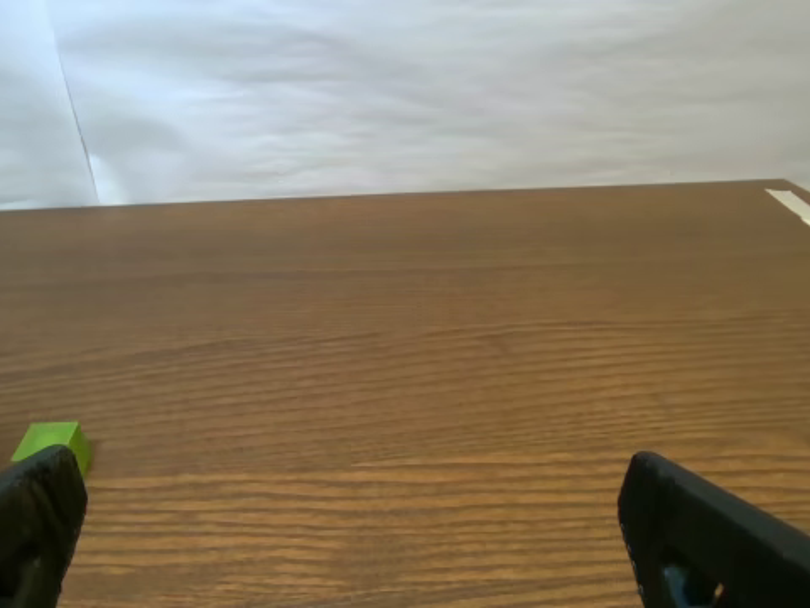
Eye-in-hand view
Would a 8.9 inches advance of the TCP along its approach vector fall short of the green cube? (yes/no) No.
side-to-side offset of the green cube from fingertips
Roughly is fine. With respect to the gripper tips, the lateral displacement of the green cube is 7 inches left.
